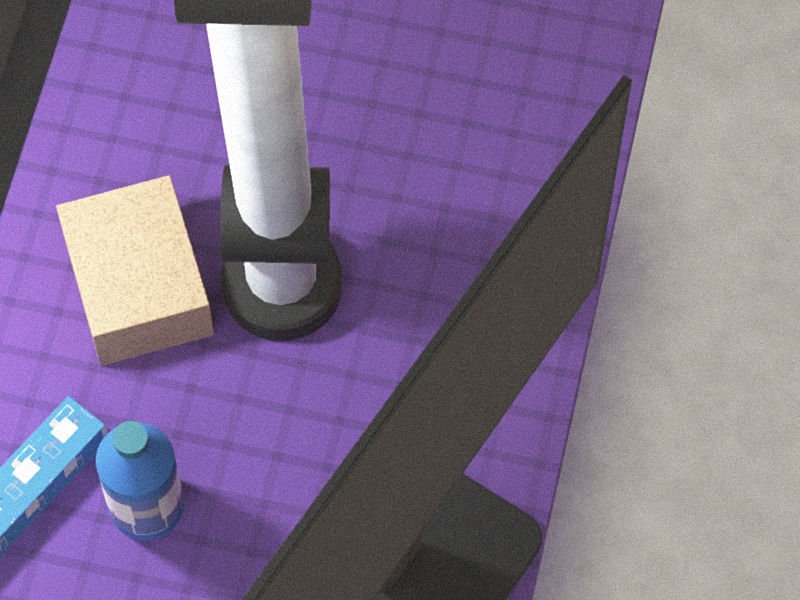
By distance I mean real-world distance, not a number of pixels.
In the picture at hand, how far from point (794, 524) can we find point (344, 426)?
39.94 inches

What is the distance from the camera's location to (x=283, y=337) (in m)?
2.47

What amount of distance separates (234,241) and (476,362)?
1.036 feet

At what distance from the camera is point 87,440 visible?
2.40 metres

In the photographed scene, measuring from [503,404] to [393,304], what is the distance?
0.23 meters

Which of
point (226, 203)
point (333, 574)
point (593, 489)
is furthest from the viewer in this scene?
point (593, 489)

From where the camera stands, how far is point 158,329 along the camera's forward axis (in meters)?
2.44

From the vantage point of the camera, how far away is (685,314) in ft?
11.19

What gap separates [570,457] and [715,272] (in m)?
0.32

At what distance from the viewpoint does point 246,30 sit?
6.244 feet

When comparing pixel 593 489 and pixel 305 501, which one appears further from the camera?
pixel 593 489

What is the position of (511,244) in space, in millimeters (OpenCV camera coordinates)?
(85, -42, 2001)

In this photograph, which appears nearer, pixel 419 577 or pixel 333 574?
pixel 333 574

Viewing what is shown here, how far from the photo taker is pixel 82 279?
2.43 m

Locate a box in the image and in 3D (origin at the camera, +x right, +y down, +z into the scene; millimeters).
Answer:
(135,270), at (-245, -27, 2438)

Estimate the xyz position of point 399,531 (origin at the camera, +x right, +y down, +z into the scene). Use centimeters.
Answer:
(0.0, 19.4, 221.0)

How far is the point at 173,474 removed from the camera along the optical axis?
91.25 inches

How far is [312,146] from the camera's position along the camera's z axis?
2572 millimetres
